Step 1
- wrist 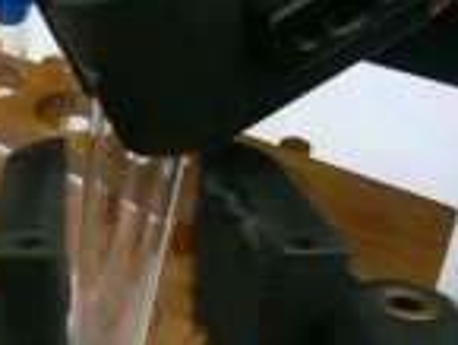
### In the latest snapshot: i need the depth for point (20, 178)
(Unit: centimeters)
9

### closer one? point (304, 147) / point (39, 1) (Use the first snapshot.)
point (39, 1)

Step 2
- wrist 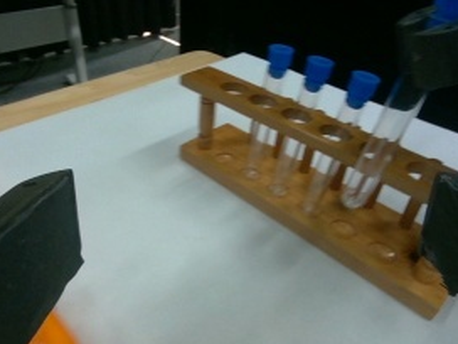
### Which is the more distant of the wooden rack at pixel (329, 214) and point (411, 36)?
wooden rack at pixel (329, 214)

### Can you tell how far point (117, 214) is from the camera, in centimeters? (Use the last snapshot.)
29

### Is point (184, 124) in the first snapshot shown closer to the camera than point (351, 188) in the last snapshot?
Yes.

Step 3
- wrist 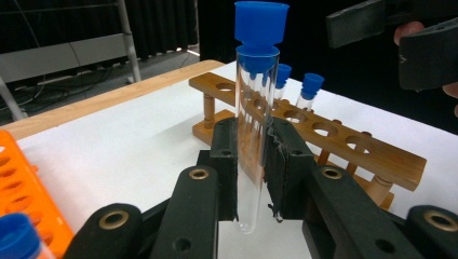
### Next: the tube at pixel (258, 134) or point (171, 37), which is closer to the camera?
tube at pixel (258, 134)

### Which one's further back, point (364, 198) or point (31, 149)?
point (31, 149)

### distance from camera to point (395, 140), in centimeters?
34

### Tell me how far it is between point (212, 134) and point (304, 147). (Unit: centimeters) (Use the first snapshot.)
14

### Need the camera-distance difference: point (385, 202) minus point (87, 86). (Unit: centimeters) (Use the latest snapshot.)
-156

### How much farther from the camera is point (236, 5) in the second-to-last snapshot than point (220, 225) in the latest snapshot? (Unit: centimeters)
106

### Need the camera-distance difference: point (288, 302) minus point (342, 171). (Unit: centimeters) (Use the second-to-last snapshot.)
-6

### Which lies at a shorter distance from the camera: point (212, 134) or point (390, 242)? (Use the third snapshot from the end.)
point (212, 134)

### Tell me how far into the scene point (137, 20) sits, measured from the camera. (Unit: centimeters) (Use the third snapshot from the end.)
7

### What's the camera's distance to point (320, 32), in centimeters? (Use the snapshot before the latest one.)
108

